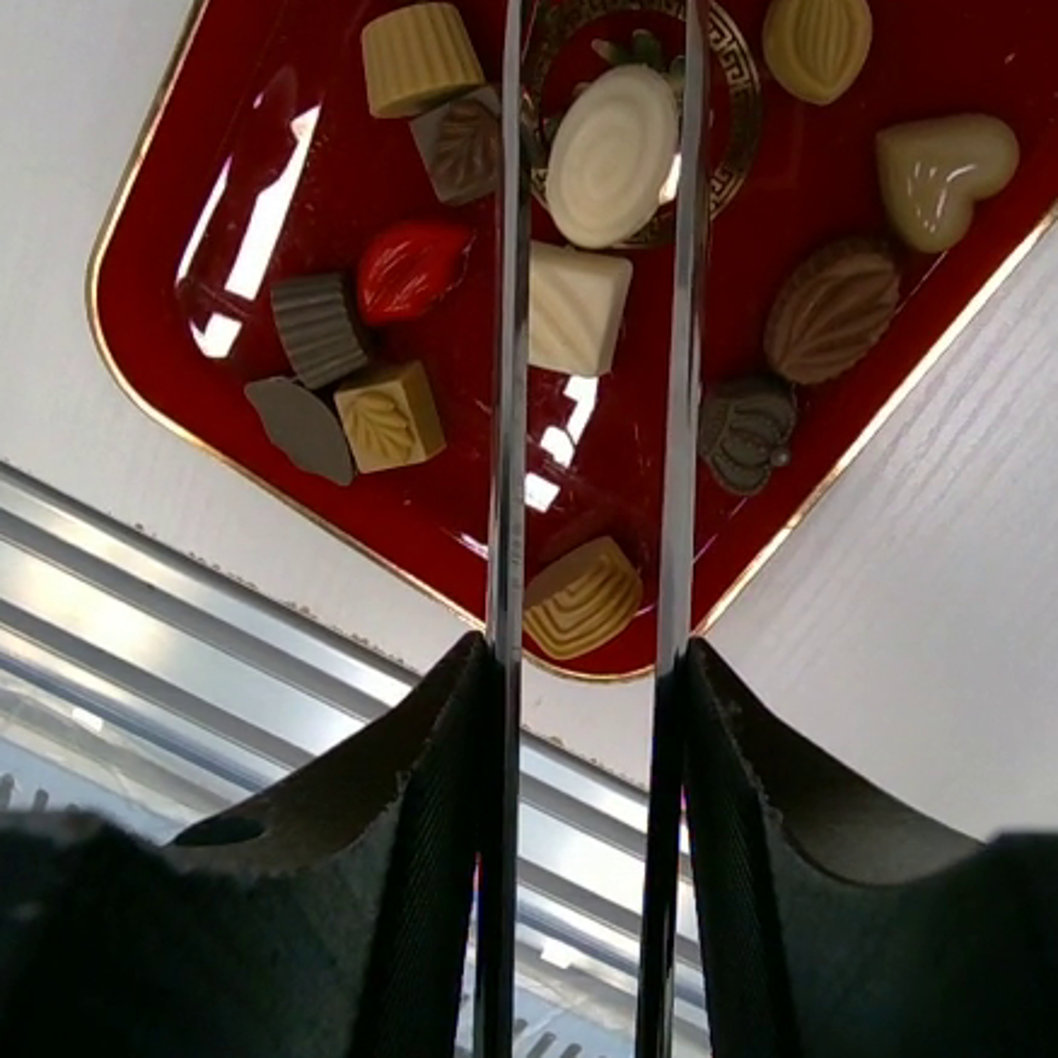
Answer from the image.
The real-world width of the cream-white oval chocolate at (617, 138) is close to 2.5 centimeters.
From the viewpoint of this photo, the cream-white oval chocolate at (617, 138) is 19.7 centimeters away.
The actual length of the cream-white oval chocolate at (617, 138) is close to 3.8 centimeters.
